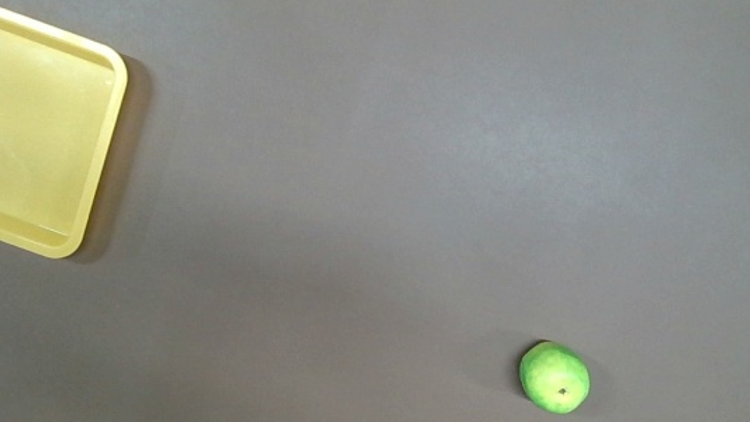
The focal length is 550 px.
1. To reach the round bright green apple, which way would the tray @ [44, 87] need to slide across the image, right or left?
Right.
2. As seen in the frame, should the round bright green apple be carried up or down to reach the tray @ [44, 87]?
Up.
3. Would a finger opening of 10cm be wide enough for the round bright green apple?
Yes.
